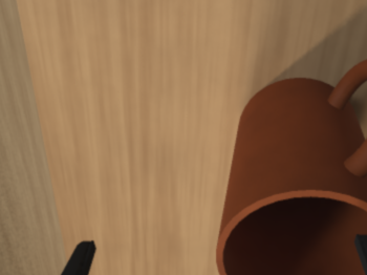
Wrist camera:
Any idea how far the spot at x=36, y=199 is from the spot at x=164, y=195? [centimetres] No need to be exact. -> 11 centimetres
Of the two, the spot at x=25, y=181 and the mug at x=310, y=234, which is closest to the camera? -> The mug at x=310, y=234, I think.
Compute the norm of the vector from the mug at x=310, y=234 to the spot at x=52, y=50. [centimetres] No need to be exact. -> Just about 19 centimetres.
Depth of the spot at x=164, y=195 from the viewer? [centimetres] No need to be exact. -> It's about 30 centimetres away.
How much further away from here is the spot at x=36, y=199 than the spot at x=305, y=218? [centimetres] No need to be exact. -> It's 10 centimetres deeper.
what is distance of the spot at x=199, y=255 to the camera
[centimetres] No need to be exact. -> The camera is 32 centimetres from the spot at x=199, y=255.
At what distance from the camera does the spot at x=52, y=50 appear? [centimetres] No need to be exact. -> 26 centimetres.
is the spot at x=208, y=112 closer than 34 centimetres to the camera -> Yes.
